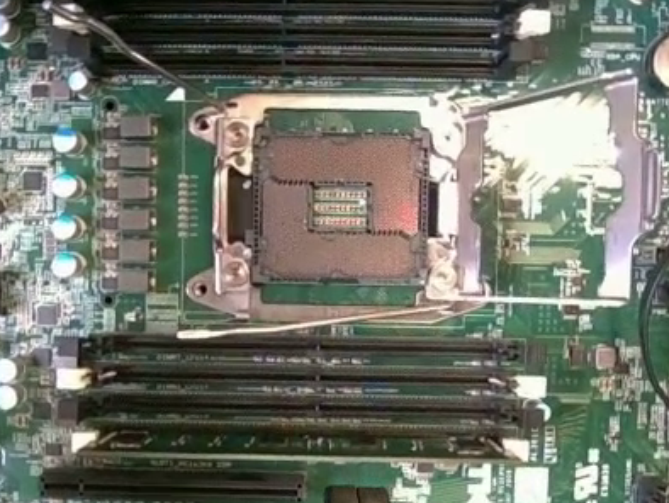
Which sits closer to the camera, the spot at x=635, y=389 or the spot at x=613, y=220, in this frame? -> the spot at x=613, y=220
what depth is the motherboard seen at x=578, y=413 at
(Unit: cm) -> 22.8 centimetres
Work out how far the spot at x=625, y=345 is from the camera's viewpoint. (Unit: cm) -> 22.9 centimetres
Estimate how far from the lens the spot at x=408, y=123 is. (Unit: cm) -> 23.1 centimetres
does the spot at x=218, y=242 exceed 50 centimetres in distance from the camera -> no
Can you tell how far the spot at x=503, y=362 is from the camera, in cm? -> 22.5 centimetres
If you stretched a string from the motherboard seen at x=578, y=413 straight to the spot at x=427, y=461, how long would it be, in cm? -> 5.5 centimetres
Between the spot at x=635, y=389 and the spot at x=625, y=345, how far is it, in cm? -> 1.6 centimetres
